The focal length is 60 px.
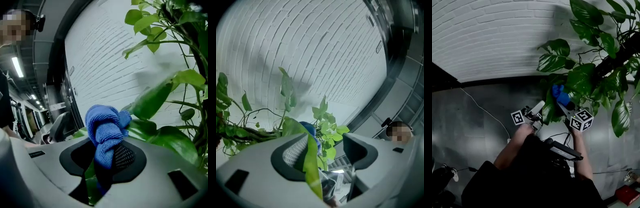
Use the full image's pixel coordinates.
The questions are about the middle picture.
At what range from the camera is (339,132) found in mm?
650

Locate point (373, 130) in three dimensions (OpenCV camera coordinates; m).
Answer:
(1.624, 0.841, 1.390)

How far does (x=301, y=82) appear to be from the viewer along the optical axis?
57.0 cm

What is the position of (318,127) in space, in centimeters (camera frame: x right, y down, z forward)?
(-1.3, 23.7, 59.8)

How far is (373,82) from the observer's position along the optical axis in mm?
1122

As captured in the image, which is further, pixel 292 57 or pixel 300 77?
pixel 300 77

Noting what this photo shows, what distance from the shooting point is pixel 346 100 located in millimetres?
1068

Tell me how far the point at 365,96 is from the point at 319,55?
1.499 m

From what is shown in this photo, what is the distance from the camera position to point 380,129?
1.223 m

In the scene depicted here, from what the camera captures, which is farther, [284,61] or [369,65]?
[369,65]

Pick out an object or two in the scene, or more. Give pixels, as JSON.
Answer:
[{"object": "leaf", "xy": [310, 162]}]

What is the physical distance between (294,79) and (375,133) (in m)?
2.353

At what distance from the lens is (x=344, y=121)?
72.59 inches

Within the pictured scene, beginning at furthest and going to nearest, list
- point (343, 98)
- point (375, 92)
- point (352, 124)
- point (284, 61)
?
point (352, 124)
point (375, 92)
point (343, 98)
point (284, 61)

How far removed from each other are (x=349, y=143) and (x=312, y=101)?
0.714 metres

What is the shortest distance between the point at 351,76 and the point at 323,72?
45.1cm

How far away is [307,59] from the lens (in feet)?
1.495

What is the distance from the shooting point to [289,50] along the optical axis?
0.359 m
